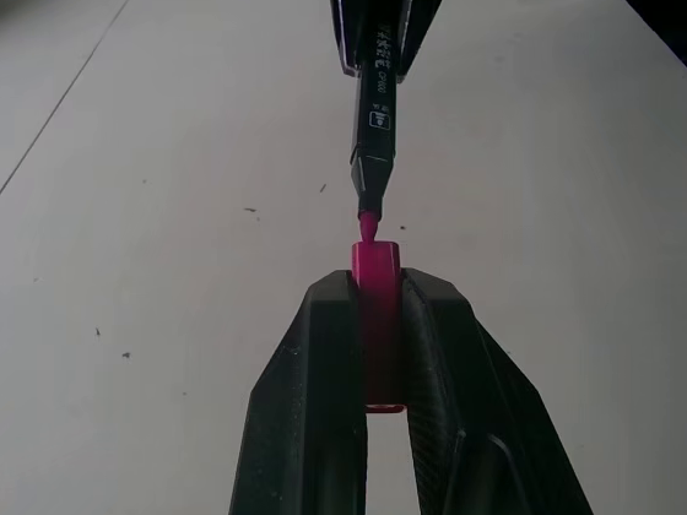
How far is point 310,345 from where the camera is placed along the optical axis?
0.227 feet

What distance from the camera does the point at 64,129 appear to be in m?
0.327

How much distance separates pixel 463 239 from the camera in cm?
20.3

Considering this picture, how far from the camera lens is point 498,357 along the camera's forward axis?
7.0 centimetres

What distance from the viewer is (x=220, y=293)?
8.11 inches

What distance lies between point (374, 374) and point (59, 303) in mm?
192

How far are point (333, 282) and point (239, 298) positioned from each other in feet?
0.400

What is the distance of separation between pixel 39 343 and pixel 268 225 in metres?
0.113

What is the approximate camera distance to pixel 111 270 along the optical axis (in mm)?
227

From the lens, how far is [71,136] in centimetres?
31.8

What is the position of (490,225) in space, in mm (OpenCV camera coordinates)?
(61, -14, 205)

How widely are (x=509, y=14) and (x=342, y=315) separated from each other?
318 millimetres

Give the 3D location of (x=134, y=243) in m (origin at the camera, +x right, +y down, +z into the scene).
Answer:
(-0.104, -0.007, 0.236)

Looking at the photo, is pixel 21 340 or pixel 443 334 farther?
pixel 21 340

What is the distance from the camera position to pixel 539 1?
0.323 m

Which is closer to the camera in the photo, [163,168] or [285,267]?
[285,267]

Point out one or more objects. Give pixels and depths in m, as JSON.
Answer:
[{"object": "small red-pink cap", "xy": [374, 272], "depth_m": 0.095}]

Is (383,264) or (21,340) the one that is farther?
(21,340)
